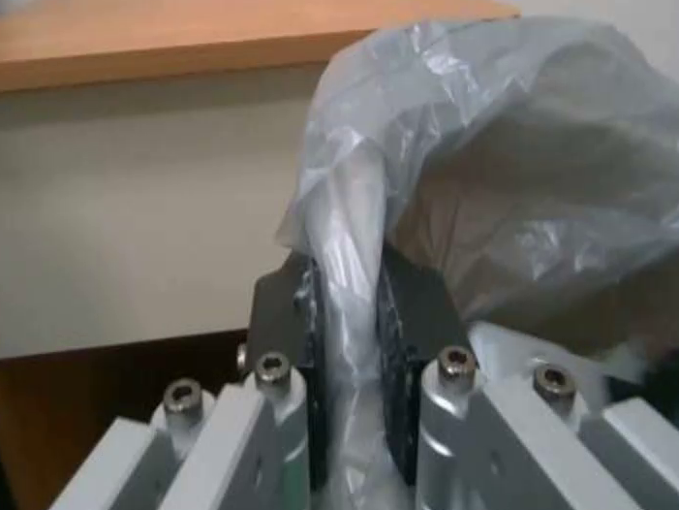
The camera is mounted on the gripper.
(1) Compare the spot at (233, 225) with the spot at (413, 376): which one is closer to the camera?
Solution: The spot at (413, 376) is closest.
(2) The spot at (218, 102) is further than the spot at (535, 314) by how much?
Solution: 4.3 in more distance.
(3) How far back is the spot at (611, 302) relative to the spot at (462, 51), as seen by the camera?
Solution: About 1.1 in further away.
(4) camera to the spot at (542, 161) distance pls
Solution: The spot at (542, 161) sits about 6.1 in away.
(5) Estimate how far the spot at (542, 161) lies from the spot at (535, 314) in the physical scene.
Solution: Somewhere around 1.9 in.
